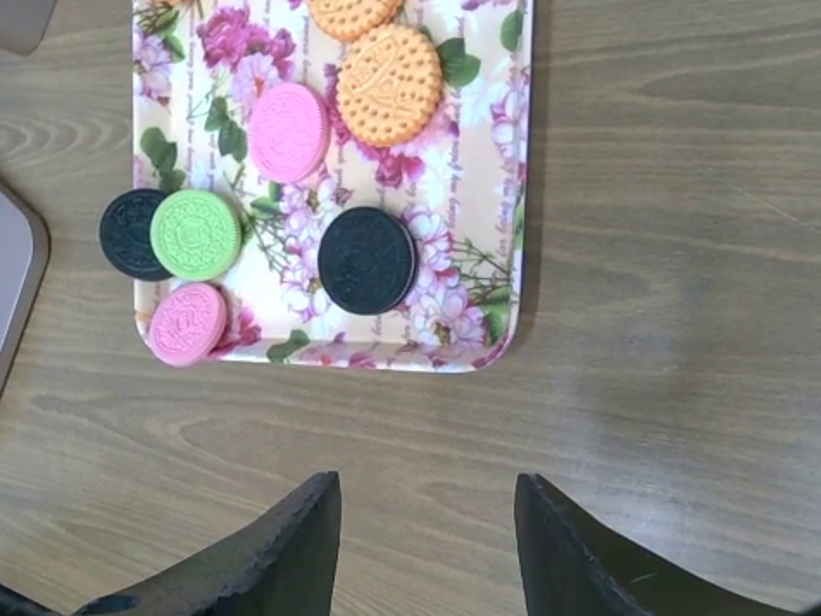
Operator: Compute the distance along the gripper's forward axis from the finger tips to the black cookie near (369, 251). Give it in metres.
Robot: 0.148 m.
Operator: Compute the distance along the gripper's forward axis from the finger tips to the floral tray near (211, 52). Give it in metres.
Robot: 0.264 m.
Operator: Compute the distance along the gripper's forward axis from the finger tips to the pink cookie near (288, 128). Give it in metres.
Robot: 0.208 m.
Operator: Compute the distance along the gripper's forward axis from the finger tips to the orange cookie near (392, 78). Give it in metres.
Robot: 0.195 m.
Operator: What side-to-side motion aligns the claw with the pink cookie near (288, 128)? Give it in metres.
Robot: Left by 0.063 m.
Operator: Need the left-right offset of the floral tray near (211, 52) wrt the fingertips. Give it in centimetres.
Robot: Left by 10.8 cm.
